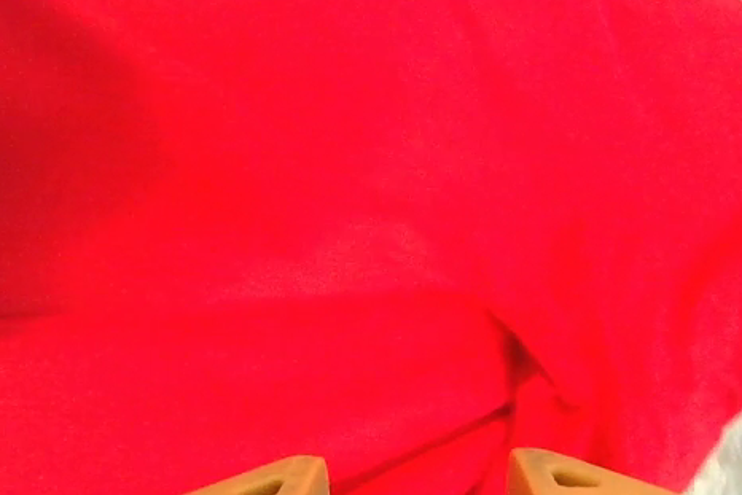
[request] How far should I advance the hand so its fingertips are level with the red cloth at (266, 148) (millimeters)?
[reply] 83
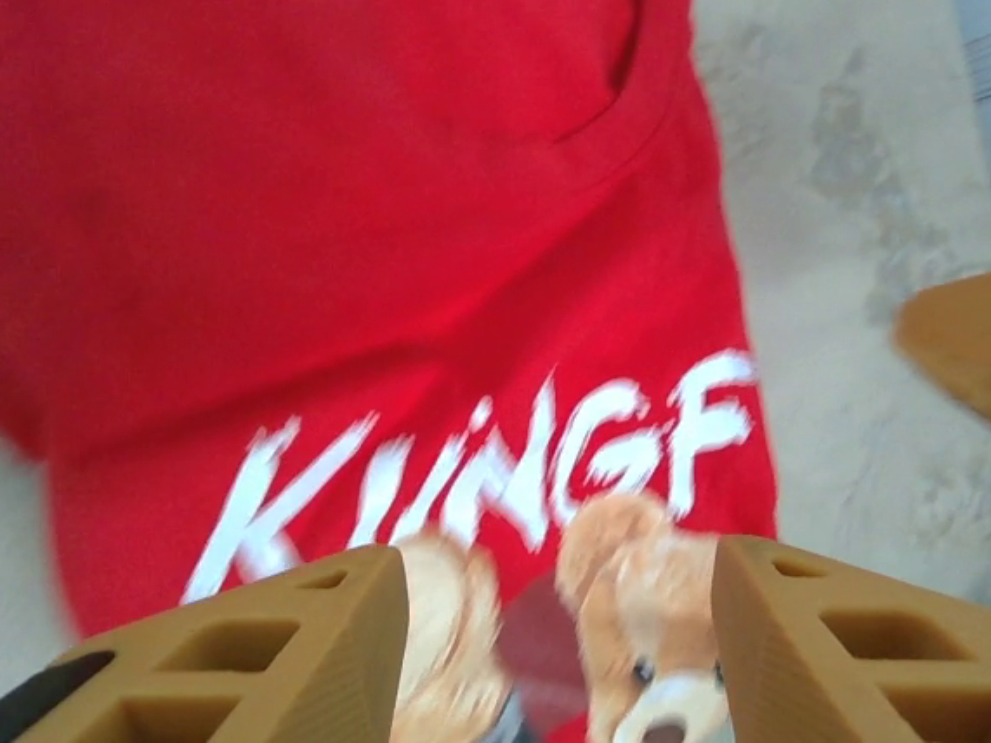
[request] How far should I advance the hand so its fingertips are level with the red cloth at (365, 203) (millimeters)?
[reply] 126
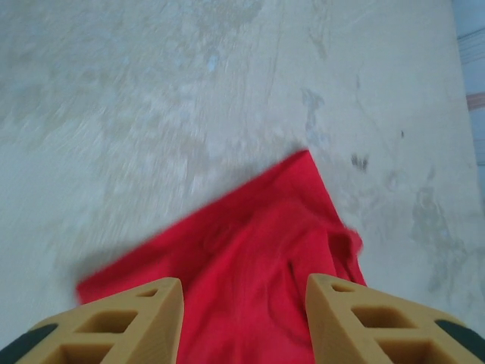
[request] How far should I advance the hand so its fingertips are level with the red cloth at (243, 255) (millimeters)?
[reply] 90
